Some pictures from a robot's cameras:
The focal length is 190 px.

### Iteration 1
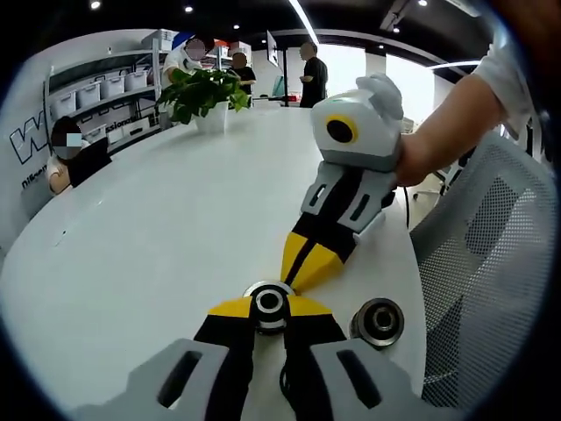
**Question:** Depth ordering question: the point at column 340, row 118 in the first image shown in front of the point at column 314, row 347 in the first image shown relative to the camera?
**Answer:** No

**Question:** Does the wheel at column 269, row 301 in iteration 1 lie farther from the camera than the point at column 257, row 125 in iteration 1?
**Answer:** No


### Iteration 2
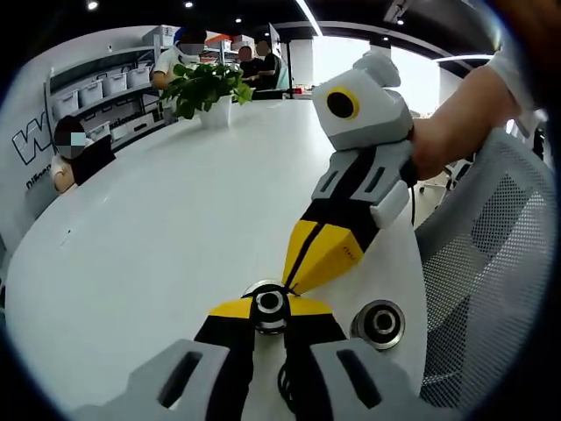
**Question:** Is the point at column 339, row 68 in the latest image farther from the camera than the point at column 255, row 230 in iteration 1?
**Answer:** Yes

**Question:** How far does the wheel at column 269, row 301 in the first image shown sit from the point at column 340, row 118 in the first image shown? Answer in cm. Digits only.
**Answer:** 14.3

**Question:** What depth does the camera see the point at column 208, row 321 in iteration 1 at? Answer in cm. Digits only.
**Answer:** 7.4

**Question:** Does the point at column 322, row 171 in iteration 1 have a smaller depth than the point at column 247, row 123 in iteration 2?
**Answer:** Yes

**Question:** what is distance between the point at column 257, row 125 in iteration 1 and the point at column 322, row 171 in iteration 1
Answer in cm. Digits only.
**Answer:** 65.1

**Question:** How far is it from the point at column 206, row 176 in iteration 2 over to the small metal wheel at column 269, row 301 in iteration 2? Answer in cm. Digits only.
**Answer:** 26.9

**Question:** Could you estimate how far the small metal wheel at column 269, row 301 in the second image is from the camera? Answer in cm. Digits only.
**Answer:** 12.6

